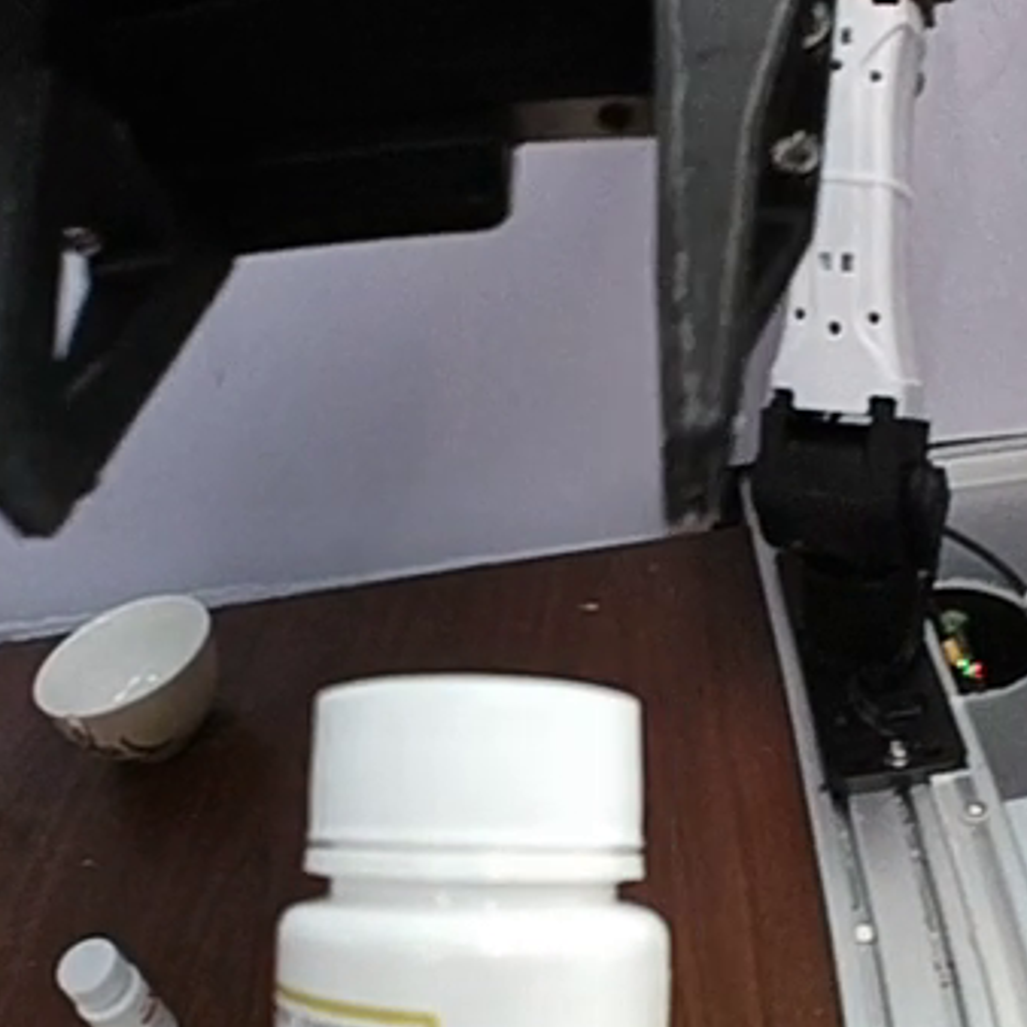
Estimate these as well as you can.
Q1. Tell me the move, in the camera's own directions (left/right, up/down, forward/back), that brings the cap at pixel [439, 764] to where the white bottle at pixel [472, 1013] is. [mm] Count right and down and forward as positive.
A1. [+2, +17, -6]

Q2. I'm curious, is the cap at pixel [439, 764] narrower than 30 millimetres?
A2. yep

